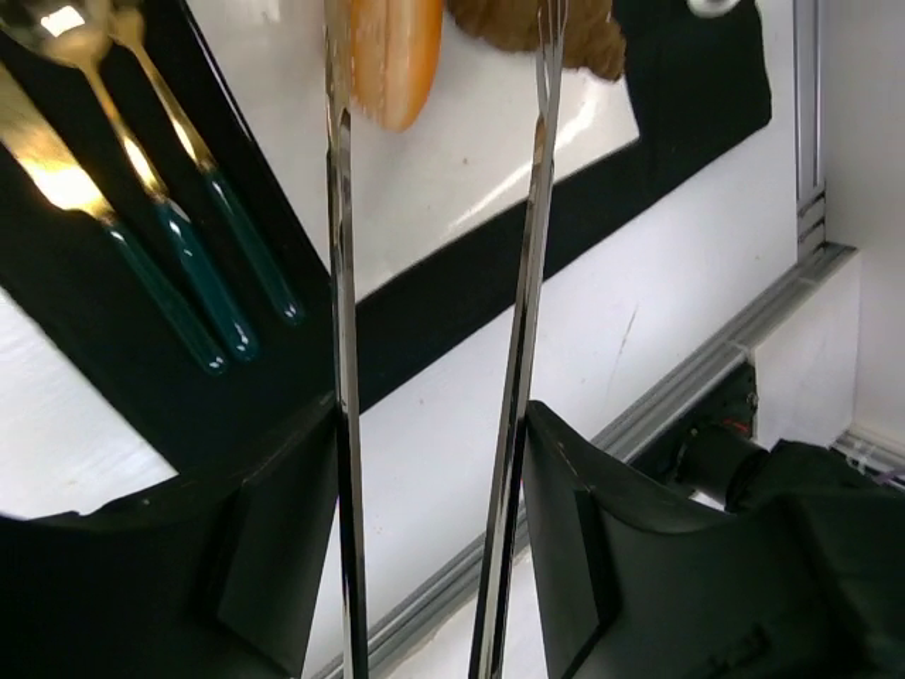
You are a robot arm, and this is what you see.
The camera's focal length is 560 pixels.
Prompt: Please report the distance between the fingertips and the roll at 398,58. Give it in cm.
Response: about 14.8 centimetres

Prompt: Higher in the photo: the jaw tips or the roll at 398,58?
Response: the roll at 398,58

